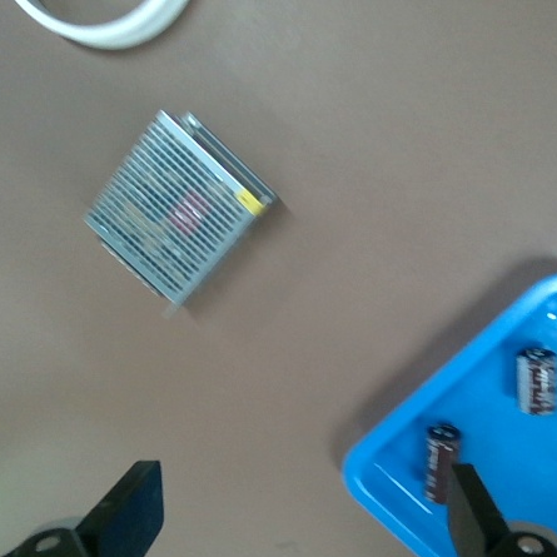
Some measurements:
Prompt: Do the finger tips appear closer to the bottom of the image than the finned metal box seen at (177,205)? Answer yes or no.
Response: yes

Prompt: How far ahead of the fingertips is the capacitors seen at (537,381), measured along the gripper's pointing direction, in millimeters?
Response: 205 millimeters

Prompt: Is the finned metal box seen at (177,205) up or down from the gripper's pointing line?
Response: up

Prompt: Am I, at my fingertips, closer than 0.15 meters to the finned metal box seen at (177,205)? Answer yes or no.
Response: no

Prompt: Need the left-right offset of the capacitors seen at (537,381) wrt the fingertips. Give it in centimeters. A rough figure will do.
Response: 16 centimeters to the right

